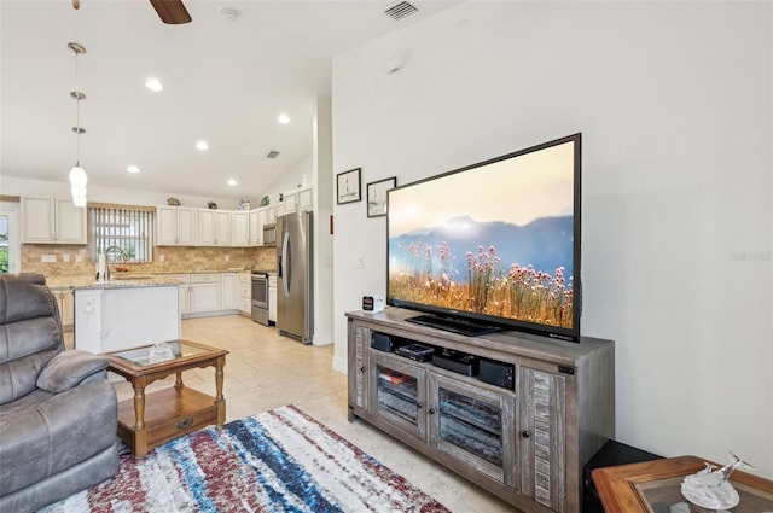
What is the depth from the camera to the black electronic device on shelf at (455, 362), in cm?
175.8
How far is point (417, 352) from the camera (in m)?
1.990
